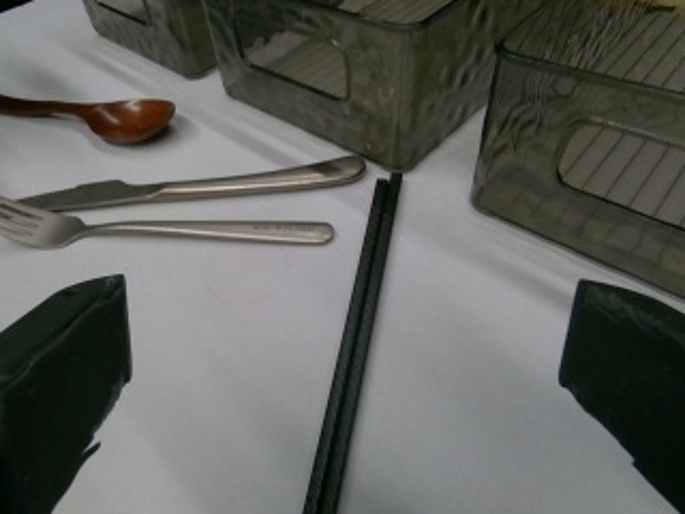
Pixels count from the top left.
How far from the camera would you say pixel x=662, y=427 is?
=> approx. 7 cm
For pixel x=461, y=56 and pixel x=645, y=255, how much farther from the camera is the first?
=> approx. 4 cm
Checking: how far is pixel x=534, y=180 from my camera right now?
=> approx. 20 cm
